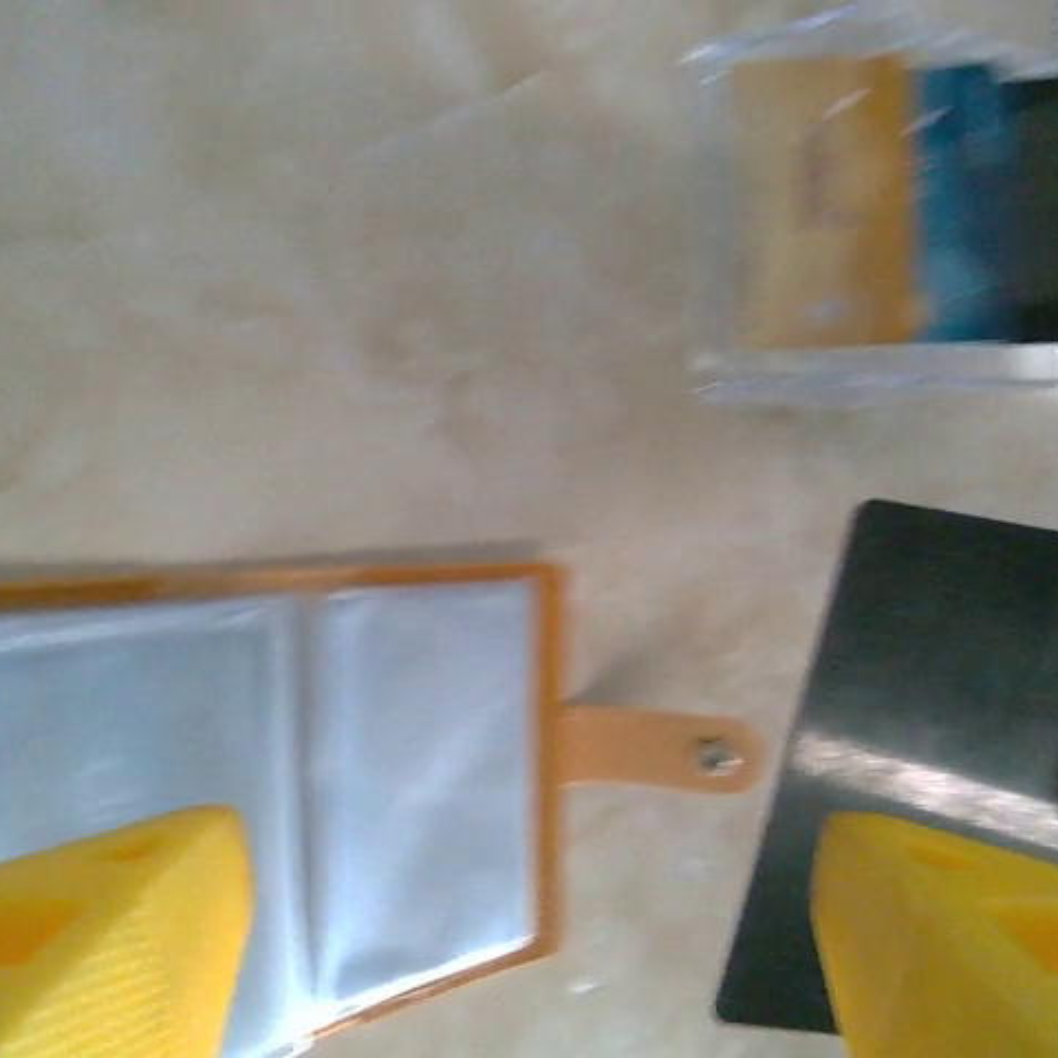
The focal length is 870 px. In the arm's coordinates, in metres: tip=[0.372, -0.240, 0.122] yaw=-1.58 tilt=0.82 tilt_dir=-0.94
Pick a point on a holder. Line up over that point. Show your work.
Holder: at (210, 750)
Spot straight below the gripper: (206, 712)
Error right in the image ~ 0.001 m
Error up in the image ~ -0.008 m
Image right, in the arm's axes = (cos(yaw), sin(yaw)) = (cos(-1.58), sin(-1.58)) = (-0.009, -1.000)
Image up, in the arm's axes = (-sin(yaw), cos(yaw)) = (1.000, -0.009)
Move = error right * image right + error up * image up = 0.001 * (-0.009, -1.000) + (-0.008) * (1.000, -0.009) = (-0.008, -0.001) m
Goal = tip + move = (0.372, -0.240) + (-0.008, -0.001) = (0.364, -0.241) m
Length of the move = sqrt((-0.008)**2 + (-0.001)**2) = 0.008 m
Lined up already (within 0.02 m)? 0.008 < 0.02, so yes
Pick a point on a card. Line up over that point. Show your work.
Card: at (959, 706)
Spot straight below the gripper: (206, 712)
Error right in the image ~ 0.070 m
Error up in the image ~ 0.010 m
Image right, in the arm's axes = (cos(yaw), sin(yaw)) = (cos(-1.58), sin(-1.58)) = (-0.009, -1.000)
Image up, in the arm's axes = (-sin(yaw), cos(yaw)) = (1.000, -0.009)
Move = error right * image right + error up * image up = 0.070 * (-0.009, -1.000) + 0.010 * (1.000, -0.009) = (0.009, -0.070) m
Goal = tip + move = (0.372, -0.240) + (0.009, -0.070) = (0.381, -0.310) m
Length of the move = sqrt(0.009**2 + (-0.070)**2) = 0.071 m
Lined up already (within 0.02 m)? 0.071 >= 0.02, so no
